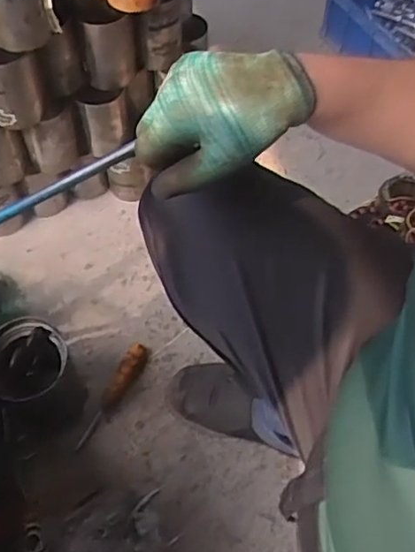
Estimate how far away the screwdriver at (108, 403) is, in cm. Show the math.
Edges: (142, 344), (80, 450)
Physical size parallel to the image plane ≈ 19.3 cm
Size in the image = √((142 − 80)² + (450 − 344)²) = 123 px
Focal length ≈ 580 px
Depth = focal length × physical size / size in the image = 580 × 19.3 / 123 = 91.0 cm
